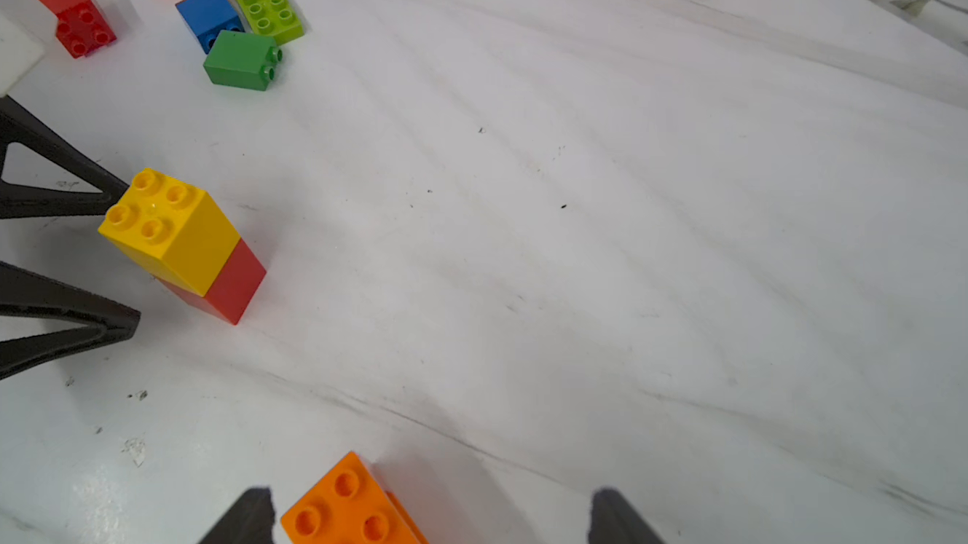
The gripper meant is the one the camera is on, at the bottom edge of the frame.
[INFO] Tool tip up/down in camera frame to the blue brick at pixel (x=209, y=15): up
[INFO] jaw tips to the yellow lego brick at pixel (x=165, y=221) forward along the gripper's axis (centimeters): 11.6
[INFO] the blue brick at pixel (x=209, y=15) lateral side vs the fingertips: left
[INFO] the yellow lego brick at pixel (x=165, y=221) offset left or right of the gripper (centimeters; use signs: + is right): -10.7
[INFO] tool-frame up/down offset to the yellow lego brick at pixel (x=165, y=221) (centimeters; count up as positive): 0.9
